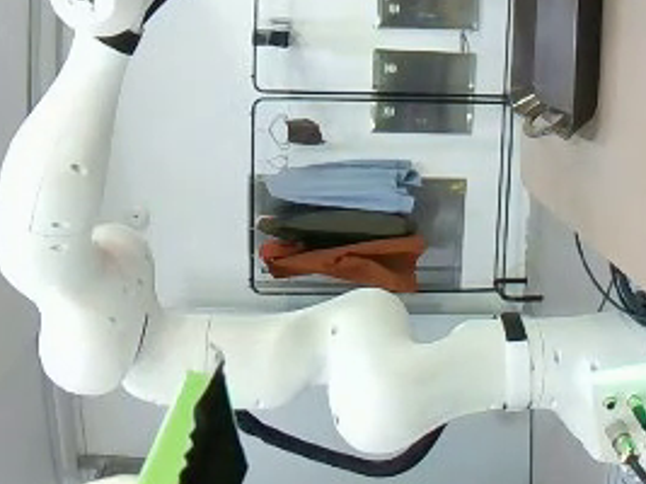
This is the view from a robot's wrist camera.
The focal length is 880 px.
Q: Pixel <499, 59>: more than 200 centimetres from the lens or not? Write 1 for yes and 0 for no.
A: 1
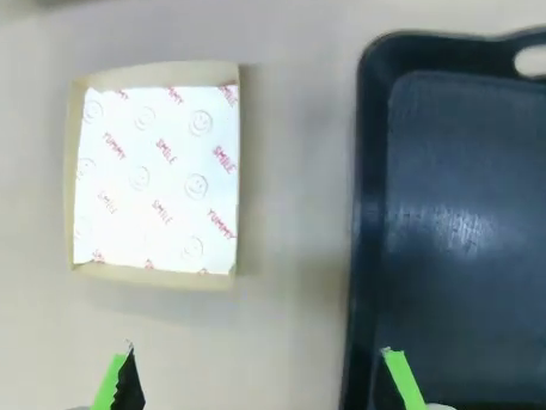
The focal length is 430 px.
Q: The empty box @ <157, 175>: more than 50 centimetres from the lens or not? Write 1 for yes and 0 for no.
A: 0
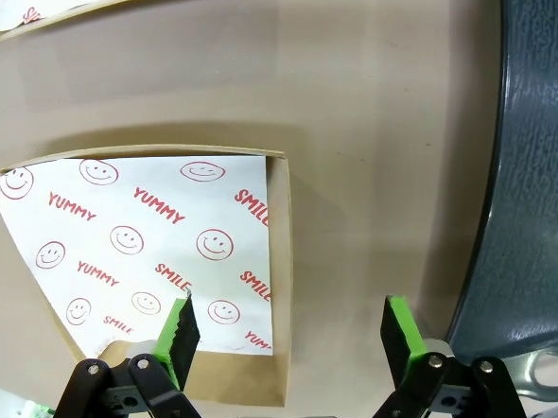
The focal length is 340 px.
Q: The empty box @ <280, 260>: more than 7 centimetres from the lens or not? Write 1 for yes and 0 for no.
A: 1
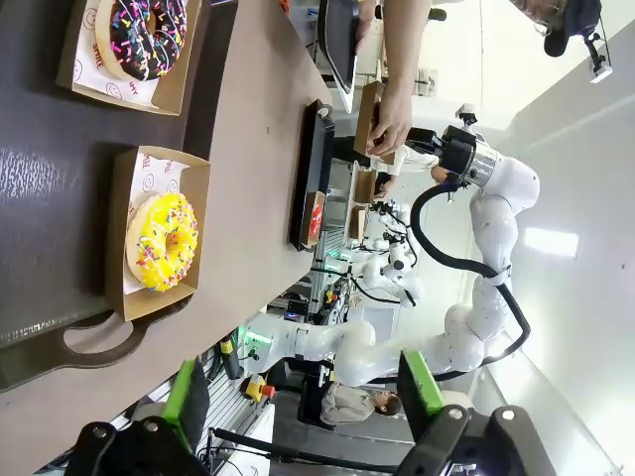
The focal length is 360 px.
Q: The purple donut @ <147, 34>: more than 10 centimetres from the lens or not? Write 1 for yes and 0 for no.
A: 1
